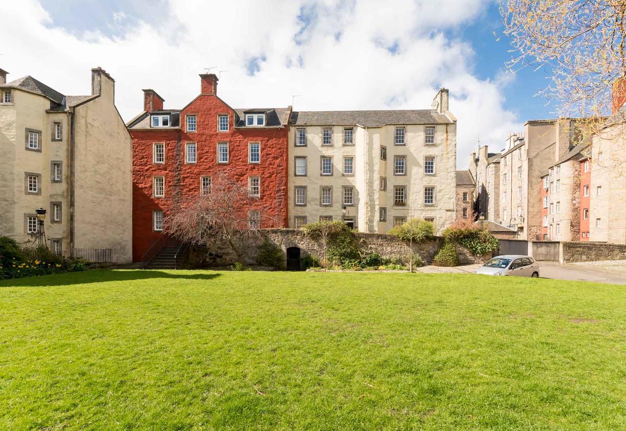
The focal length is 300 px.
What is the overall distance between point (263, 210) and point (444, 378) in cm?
2530

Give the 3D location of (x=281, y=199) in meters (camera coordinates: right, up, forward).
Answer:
(-3.01, 1.52, 29.25)

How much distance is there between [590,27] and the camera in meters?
5.86

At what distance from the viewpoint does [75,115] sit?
22.2m

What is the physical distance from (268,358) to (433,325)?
13.6 feet

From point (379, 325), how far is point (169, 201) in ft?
86.9

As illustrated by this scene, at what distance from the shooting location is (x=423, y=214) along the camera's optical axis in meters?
30.0

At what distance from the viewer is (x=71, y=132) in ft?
72.6

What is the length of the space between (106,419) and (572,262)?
109 ft

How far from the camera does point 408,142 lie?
30531 mm

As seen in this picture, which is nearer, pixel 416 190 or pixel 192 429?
pixel 192 429

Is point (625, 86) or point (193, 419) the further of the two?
point (625, 86)

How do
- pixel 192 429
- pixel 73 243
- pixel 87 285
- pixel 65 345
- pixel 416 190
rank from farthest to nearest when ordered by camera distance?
1. pixel 416 190
2. pixel 73 243
3. pixel 87 285
4. pixel 65 345
5. pixel 192 429

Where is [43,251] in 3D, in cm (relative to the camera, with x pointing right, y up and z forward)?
(-1533, -206, 1717)

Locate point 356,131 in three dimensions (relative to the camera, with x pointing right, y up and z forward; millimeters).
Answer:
(4388, 8528, 30625)

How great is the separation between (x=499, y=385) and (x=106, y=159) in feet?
96.5

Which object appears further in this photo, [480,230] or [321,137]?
[321,137]

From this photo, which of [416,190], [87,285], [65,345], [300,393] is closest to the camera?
[300,393]

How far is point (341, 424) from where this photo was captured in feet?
12.2

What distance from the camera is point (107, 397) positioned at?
13.5 feet

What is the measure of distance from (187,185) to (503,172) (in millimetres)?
47306

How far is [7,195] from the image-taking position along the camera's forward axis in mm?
19984

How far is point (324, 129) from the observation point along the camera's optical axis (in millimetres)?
30781
